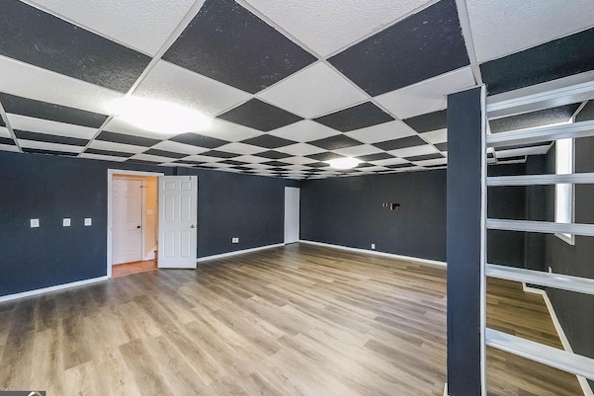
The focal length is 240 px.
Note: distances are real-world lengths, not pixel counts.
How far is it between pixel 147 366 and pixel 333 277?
10.5 ft

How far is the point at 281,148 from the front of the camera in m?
3.41

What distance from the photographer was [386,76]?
1.49m

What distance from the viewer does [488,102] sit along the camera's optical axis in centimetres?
183

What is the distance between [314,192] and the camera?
807 cm

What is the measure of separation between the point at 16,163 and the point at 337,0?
526 cm

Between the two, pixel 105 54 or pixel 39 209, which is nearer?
pixel 105 54

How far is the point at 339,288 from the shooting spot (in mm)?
4018

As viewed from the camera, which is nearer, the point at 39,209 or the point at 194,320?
the point at 194,320

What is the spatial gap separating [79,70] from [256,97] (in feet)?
3.48

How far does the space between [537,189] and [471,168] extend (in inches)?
141

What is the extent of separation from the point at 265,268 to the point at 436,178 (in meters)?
4.50

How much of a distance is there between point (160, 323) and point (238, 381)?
1472 mm

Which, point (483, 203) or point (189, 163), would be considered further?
point (189, 163)

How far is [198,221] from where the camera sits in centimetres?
569

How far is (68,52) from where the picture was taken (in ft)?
4.22

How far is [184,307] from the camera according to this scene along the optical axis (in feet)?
10.7

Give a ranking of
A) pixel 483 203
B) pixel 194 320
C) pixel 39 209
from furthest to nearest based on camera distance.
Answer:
pixel 39 209 → pixel 194 320 → pixel 483 203

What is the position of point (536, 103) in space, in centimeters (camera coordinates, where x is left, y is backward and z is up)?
(-141, -139, 56)

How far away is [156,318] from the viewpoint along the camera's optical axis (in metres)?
2.97

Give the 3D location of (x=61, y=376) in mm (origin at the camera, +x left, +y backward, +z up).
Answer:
(1953, -1973, -1489)

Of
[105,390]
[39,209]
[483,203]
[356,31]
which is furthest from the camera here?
[39,209]

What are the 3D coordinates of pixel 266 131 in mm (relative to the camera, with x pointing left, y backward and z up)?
(334, -2625, 727)
